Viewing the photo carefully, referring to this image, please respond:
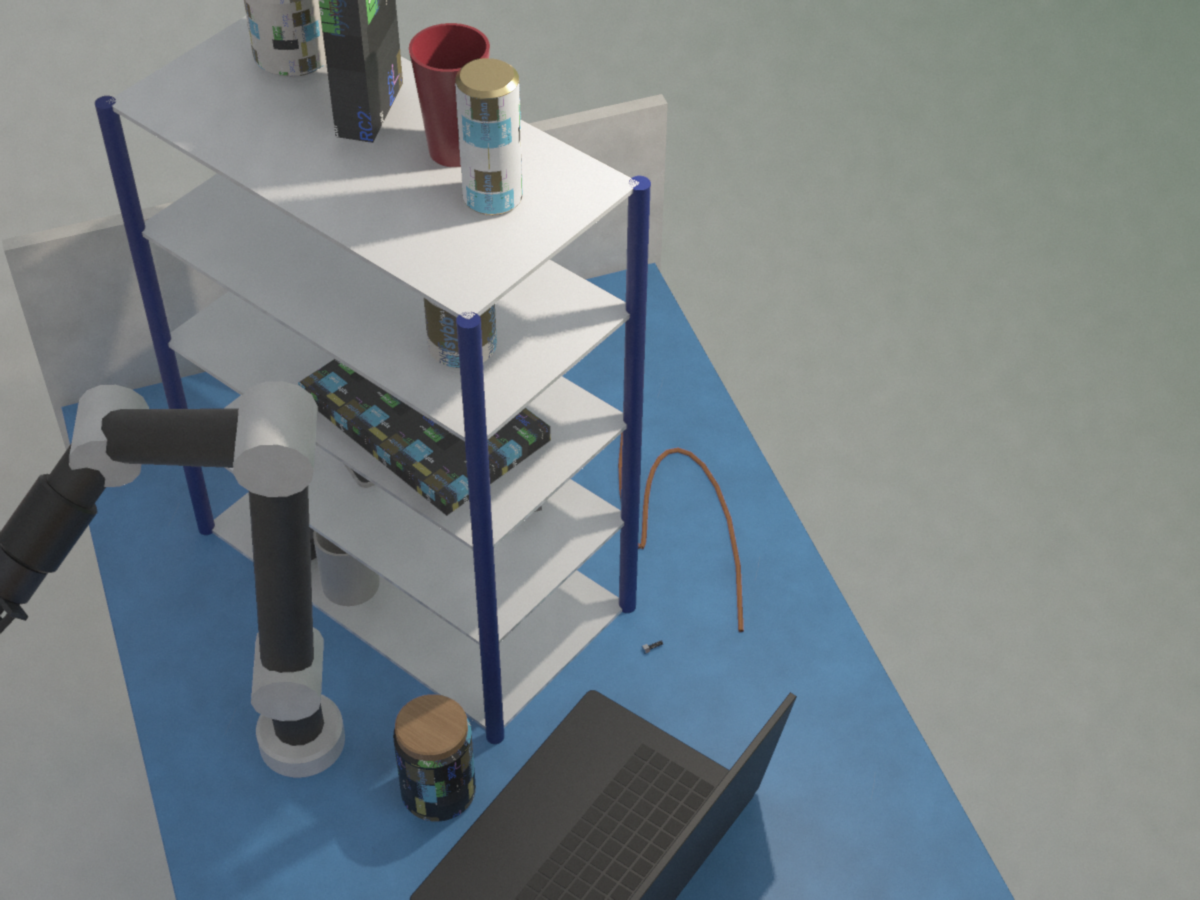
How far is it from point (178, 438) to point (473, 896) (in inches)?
21.69

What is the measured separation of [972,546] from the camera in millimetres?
3184

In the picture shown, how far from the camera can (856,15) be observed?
4.220m

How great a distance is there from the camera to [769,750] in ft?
6.064

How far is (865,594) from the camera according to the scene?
3113mm

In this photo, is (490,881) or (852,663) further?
(852,663)

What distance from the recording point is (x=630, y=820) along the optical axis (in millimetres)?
1920

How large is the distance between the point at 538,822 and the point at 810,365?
170.9 cm

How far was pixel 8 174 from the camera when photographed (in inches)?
150.68

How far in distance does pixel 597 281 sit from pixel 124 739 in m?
1.096

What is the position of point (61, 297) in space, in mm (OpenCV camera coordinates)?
(-642, -182, 2207)

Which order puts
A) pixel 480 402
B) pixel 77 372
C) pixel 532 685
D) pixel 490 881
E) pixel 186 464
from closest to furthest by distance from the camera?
pixel 480 402
pixel 186 464
pixel 490 881
pixel 532 685
pixel 77 372

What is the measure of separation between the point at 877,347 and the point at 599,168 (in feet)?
6.274

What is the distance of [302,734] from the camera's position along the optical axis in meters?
1.938

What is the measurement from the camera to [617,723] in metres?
2.000

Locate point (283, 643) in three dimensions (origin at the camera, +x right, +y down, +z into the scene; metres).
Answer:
(-0.310, 0.190, 1.817)

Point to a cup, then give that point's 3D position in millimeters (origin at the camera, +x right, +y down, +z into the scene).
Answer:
[439, 82], at (-138, -315, 1587)

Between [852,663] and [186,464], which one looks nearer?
[186,464]

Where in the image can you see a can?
(489, 136)
